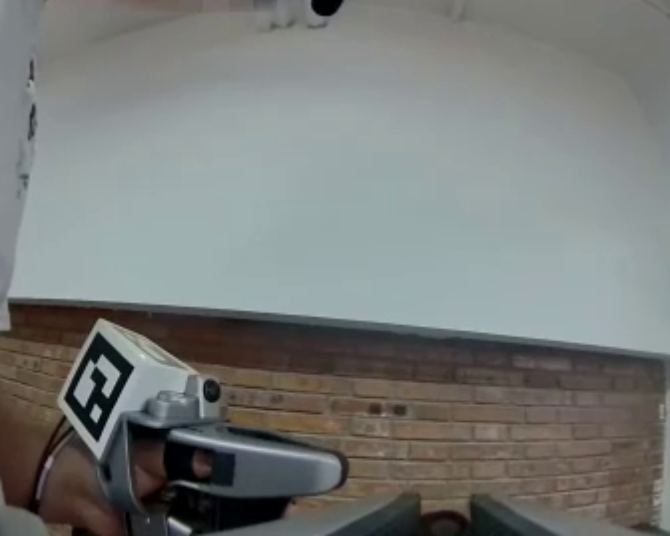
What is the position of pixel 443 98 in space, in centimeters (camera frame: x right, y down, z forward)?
(36.6, -67.0, 109.3)

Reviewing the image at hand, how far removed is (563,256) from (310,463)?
0.958 m

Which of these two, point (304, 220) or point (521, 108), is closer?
point (304, 220)

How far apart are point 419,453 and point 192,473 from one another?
0.761 meters

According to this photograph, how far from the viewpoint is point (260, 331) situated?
3.115 ft

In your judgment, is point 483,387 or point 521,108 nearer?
point 483,387

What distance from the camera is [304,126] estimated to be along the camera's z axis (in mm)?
1086

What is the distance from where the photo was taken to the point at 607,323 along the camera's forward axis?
0.661 m

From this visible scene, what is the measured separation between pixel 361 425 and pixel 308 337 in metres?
0.307

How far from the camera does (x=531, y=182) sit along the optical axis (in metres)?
0.896

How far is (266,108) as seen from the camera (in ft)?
3.797

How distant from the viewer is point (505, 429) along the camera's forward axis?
70.4 centimetres

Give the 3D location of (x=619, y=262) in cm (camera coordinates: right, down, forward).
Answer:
(93.2, -8.4, 73.9)

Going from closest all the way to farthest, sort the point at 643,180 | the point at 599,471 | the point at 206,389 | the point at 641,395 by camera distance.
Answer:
the point at 206,389
the point at 599,471
the point at 641,395
the point at 643,180

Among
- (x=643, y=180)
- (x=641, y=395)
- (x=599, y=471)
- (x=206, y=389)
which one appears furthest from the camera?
(x=643, y=180)

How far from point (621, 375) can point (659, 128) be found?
52.07 inches

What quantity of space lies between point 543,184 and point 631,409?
0.896m

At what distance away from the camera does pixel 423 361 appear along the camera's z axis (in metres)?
0.834

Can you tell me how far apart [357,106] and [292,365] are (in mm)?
912

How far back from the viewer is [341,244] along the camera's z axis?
870mm

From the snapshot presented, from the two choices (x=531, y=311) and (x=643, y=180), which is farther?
(x=643, y=180)

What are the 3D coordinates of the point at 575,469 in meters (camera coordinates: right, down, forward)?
(0.738, 0.624, 0.598)

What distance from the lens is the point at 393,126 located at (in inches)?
41.02
